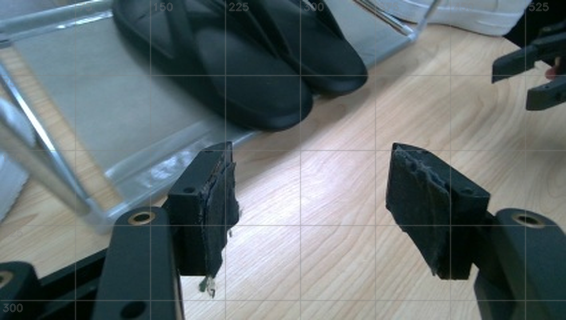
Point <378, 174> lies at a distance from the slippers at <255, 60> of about 16.8 cm.
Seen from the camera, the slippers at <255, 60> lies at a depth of 29.0 cm.
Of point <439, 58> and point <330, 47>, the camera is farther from point <439, 58>.
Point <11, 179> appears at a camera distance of 21.6 cm.
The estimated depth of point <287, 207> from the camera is 25.0 cm.
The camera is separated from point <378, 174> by 28.7 cm.
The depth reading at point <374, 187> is 27.8 cm.
